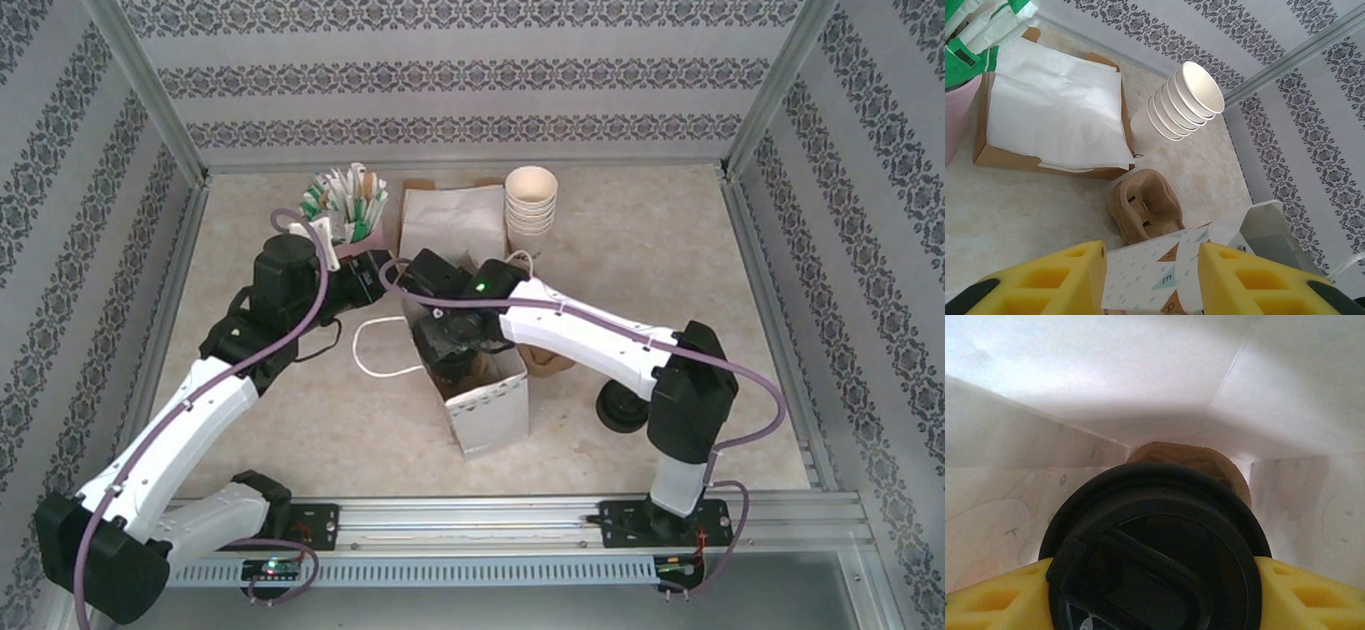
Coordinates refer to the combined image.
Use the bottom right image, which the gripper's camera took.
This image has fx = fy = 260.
The takeout coffee @ (1155, 564) is at a depth of three inches.
The camera is separated from the spot at (1254, 595) by three inches.
The actual distance between the spot at (1070, 606) and the spot at (1228, 589) is close to two inches.
Between the takeout coffee @ (1155, 564) and the spot at (1228, 556), the distance is one inch.
The estimated distance from the spot at (1034, 574) to the spot at (1254, 595) is three inches.
